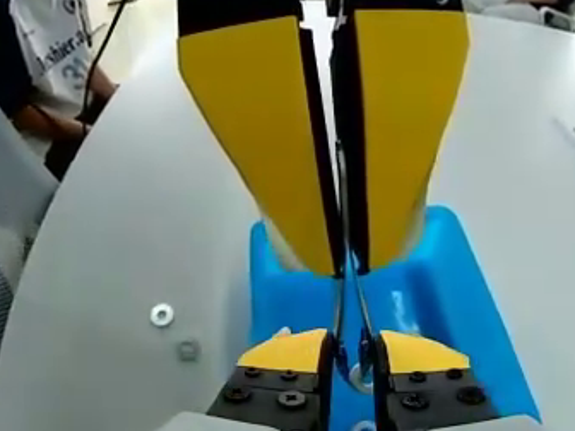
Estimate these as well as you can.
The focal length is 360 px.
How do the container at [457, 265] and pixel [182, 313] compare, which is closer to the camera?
Pretty sure it's the container at [457, 265].
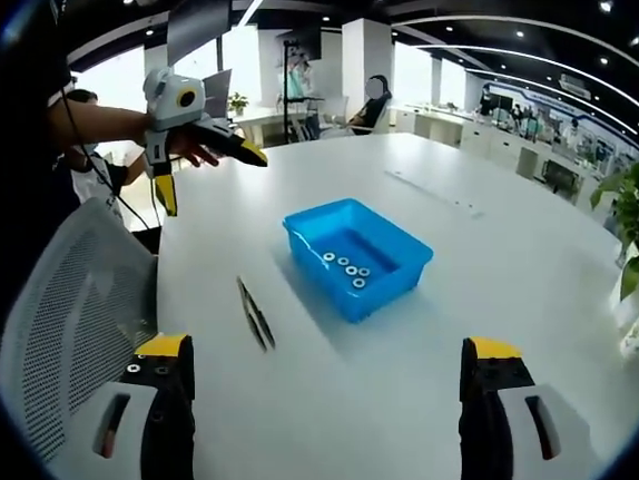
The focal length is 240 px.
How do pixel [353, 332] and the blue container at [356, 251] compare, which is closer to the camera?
Pretty sure it's pixel [353, 332].
